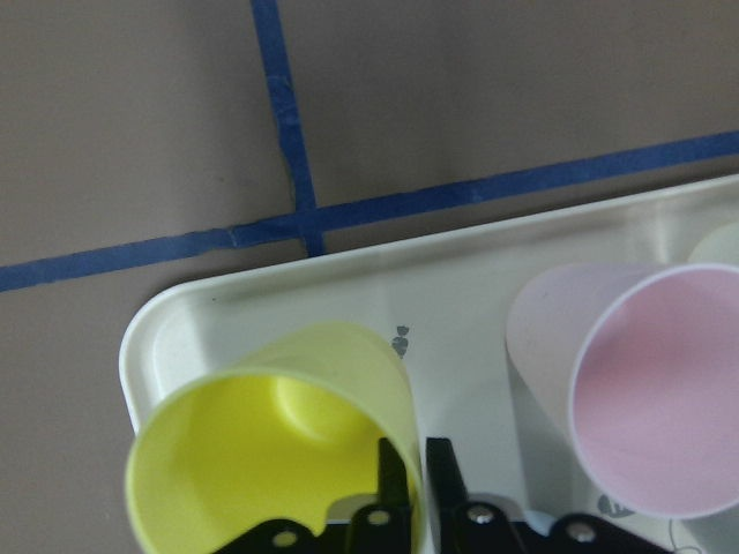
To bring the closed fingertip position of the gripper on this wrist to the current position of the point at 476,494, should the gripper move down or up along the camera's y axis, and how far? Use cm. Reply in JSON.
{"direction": "down", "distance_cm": 2.8}

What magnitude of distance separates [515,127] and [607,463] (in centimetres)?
13.2

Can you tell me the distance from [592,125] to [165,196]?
0.177m

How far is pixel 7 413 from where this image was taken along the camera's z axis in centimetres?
21.7

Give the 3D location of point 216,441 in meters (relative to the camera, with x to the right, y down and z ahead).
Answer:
(-0.051, 0.053, 0.176)

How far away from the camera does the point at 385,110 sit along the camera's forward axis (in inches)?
8.43

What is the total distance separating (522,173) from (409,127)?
0.168 ft

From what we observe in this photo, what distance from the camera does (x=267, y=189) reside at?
0.703ft

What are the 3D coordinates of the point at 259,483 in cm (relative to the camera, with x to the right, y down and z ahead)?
(-3.9, 7.0, 18.2)

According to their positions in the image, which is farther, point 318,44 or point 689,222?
point 689,222

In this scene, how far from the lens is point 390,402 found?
0.159 m

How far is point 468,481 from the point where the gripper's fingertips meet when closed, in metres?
0.087

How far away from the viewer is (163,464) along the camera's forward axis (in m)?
0.154

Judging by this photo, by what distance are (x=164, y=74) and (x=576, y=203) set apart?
17.4 centimetres

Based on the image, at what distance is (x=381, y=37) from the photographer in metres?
0.210

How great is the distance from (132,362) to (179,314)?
0.086 ft

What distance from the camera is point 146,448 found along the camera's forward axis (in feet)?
0.476

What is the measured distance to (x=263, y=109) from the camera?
0.688ft

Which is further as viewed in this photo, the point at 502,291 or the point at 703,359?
the point at 502,291

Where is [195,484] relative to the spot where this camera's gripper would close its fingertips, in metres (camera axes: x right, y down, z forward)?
(-0.067, 0.006, 0.004)

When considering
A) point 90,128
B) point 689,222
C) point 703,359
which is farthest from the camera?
point 689,222

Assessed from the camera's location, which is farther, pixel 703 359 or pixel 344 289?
pixel 344 289

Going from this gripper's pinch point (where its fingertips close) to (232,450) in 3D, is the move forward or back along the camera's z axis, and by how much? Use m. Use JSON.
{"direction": "forward", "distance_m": 0.021}

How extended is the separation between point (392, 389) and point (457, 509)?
0.200 feet

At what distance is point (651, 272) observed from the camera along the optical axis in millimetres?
146

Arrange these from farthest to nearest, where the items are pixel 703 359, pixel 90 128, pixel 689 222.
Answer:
pixel 689 222 → pixel 90 128 → pixel 703 359

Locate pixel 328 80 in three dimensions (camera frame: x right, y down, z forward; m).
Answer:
(-0.017, -0.078, 0.210)
